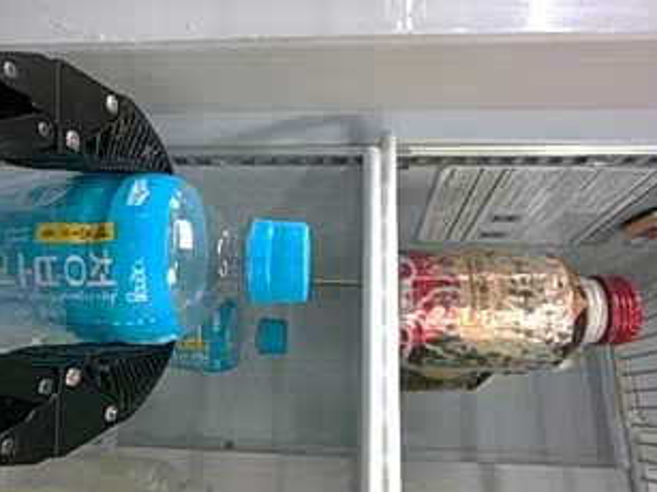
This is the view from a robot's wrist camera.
Suppose this picture is shown in an ordinary, unmirrored preview. Does the blue-capped bottle at 82,257 appear on the left or right side of the cap at 279,247? -> left
To list the blue-capped bottle at 82,257 ahead of the cap at 279,247 when naming things across the image from one edge to the other, which edge, left or right, do you begin at? -> left
